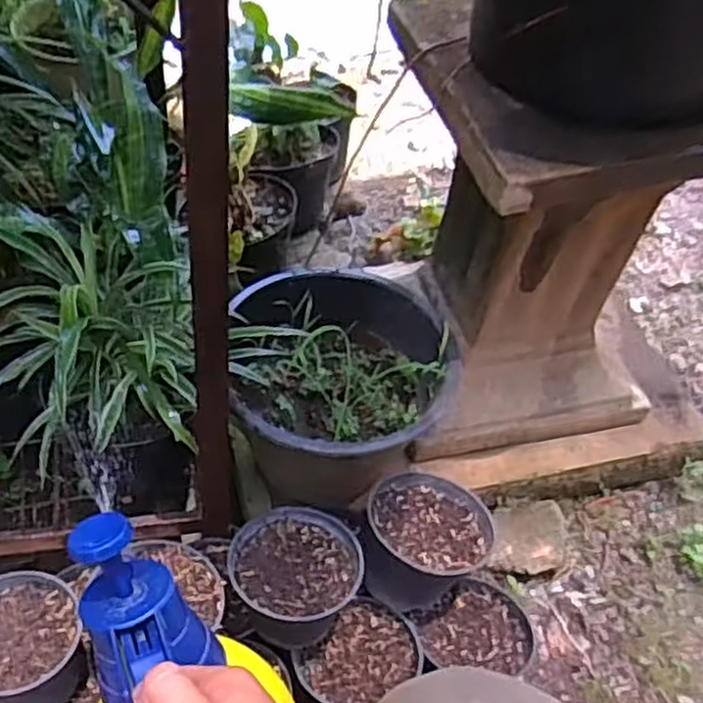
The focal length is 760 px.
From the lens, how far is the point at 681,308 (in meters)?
1.356

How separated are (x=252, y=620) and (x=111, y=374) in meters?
0.290

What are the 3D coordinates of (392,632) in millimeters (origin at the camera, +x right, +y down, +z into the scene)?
(38, 292, 757)

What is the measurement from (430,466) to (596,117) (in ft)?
1.302

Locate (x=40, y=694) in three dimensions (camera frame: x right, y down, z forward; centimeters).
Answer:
(-29.7, 32.8, 64.0)

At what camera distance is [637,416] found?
1.027 metres

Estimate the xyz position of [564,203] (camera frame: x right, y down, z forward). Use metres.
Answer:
(0.192, -0.129, 0.822)

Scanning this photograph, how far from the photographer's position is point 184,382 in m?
0.694

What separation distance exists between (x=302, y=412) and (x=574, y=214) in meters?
0.333

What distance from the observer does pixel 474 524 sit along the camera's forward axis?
2.538ft

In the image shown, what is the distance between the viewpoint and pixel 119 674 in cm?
34.5

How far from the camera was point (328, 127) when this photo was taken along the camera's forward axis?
1.272 meters

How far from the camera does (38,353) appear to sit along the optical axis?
2.344 ft

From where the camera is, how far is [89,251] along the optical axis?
0.806 meters

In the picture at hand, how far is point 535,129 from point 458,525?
0.364 m

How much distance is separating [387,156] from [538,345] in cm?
79.6

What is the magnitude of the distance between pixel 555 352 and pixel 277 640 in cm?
49.1

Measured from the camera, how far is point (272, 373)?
33.72 inches
